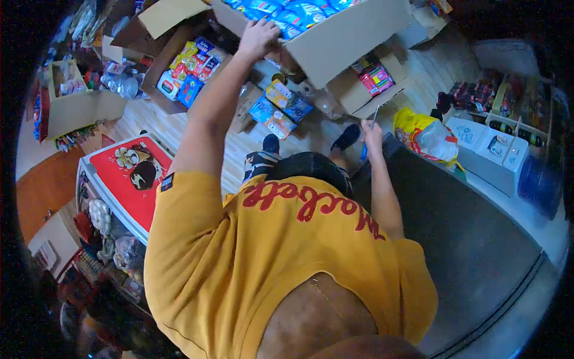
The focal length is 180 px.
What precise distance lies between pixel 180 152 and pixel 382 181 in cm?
42.6

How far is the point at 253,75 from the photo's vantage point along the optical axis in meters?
0.986

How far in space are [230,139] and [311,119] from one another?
58.3 centimetres

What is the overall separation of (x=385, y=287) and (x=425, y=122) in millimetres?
1063

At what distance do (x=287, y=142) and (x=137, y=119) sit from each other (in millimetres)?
1369

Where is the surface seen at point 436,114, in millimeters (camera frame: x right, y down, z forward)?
(1145, -525, 1116)

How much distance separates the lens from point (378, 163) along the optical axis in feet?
1.421

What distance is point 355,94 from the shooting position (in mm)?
649

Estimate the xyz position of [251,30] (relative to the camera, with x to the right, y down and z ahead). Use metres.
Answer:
(-0.103, -0.333, 0.304)

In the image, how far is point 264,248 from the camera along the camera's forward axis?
0.584 ft

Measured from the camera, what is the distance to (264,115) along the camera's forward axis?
33.03 inches

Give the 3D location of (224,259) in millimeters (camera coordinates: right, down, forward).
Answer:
(-67, 75, 148)

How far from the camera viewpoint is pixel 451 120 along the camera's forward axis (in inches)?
39.54

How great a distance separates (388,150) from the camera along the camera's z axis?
3.412 feet

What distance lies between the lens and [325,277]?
0.173 meters

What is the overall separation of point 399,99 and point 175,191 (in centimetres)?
139.6

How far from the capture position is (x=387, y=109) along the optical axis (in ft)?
3.654
